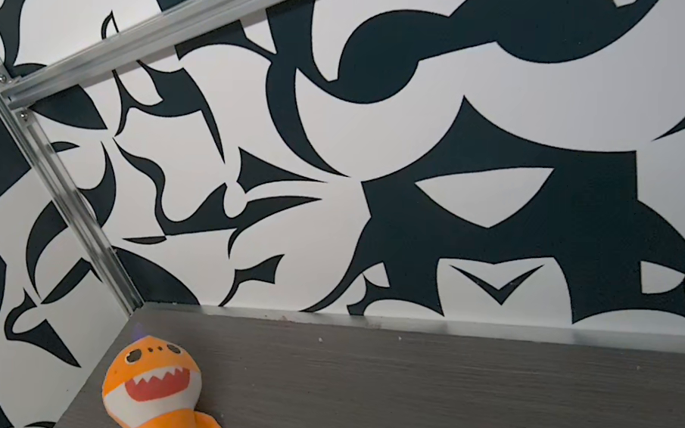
Operator: Which one is deeper in the image, point (417, 421) or point (113, 193)?
Robot: Between point (113, 193) and point (417, 421), the greater distance from the camera belongs to point (113, 193).
Operator: Along the viewing direction, how far away is point (38, 336)? Give it in centimetres.
Robot: Point (38, 336) has a depth from the camera of 71.2 cm.
Operator: point (10, 29) further from lens than point (307, 28)
Robot: Yes.
Operator: Point (38, 336) is how far from point (417, 421)? Give it in centimetres.
Robot: Point (417, 421) and point (38, 336) sit about 56.8 cm from each other.
Operator: please estimate depth for point (477, 147)
Give it in centimetres.
Robot: Along the camera's viewing axis, point (477, 147) is 55.6 cm out.
Operator: Give me the depth of point (604, 82). Give it in centimetres.
Robot: From the lens, point (604, 82) is about 49.9 cm away.
Operator: Report the point-to-point distance between point (113, 193) and point (477, 147). Give it in centimetres.
Robot: distance from point (113, 193) to point (477, 147) is roughly 51.2 cm
